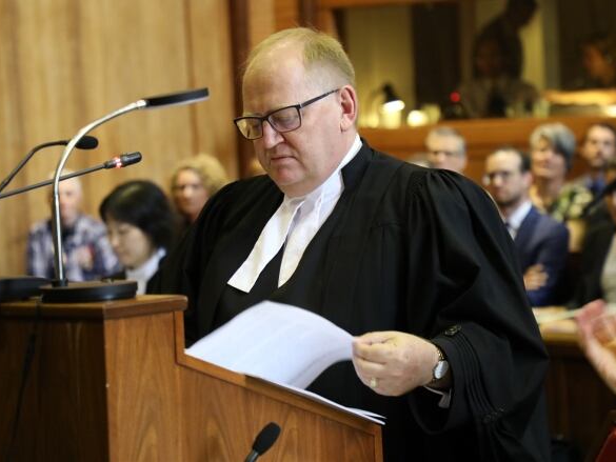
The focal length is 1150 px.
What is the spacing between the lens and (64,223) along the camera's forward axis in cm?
721

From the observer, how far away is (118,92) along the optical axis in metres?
8.12

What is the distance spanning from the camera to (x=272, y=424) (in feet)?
6.44

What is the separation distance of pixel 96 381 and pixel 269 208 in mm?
1165

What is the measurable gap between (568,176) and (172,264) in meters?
6.08

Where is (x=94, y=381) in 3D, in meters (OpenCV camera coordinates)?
(-0.33, 0.23, 1.76)

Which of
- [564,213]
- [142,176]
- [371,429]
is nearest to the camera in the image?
[371,429]

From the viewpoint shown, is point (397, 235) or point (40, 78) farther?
point (40, 78)

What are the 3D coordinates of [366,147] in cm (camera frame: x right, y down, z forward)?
(14, -20, 279)

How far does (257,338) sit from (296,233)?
2.38 feet

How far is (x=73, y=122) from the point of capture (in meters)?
7.76

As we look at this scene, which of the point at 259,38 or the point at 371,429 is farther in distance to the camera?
the point at 259,38

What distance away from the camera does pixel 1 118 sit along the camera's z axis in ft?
24.0

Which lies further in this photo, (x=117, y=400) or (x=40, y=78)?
(x=40, y=78)

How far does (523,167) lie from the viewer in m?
6.37

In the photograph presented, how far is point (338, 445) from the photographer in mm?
2176

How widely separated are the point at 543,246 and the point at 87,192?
338 centimetres

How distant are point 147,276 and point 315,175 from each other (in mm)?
2659

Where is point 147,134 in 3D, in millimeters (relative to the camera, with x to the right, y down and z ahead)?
(-1169, -708, 8417)

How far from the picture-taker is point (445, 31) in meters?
9.19

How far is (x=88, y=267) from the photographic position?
23.6 ft

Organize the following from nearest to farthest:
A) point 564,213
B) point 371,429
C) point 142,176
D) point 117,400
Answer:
point 117,400 < point 371,429 < point 564,213 < point 142,176

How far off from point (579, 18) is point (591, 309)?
6975mm
